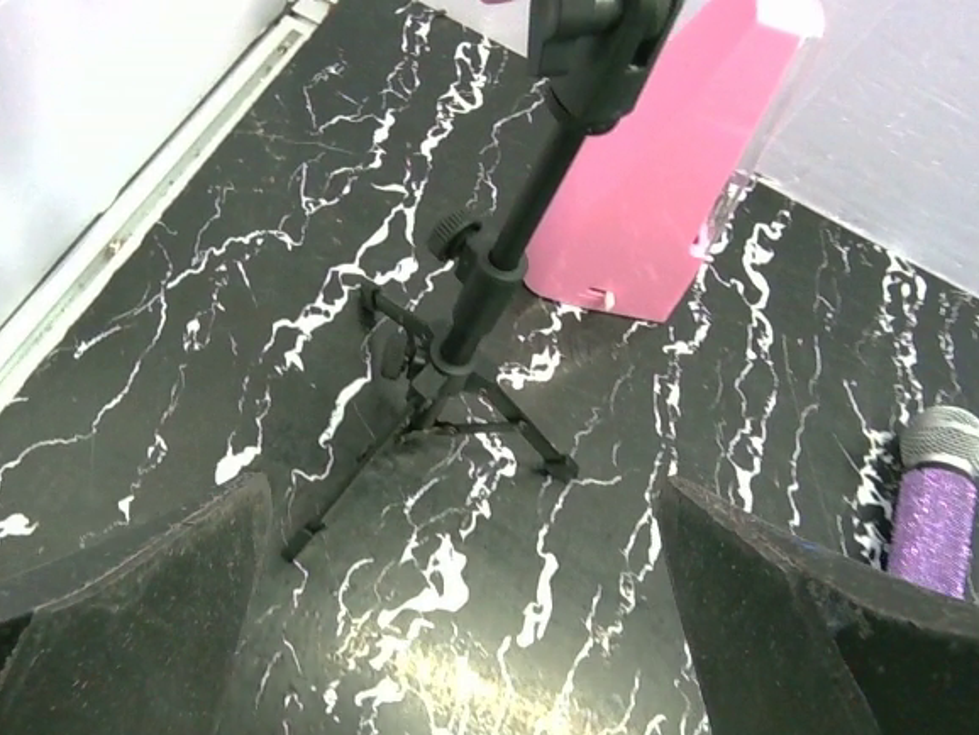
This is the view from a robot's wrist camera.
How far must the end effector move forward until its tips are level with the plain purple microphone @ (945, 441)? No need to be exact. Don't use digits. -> eighteen centimetres
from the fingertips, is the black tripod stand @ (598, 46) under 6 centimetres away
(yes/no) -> no
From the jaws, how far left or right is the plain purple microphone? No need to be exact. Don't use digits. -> right by thirty-one centimetres
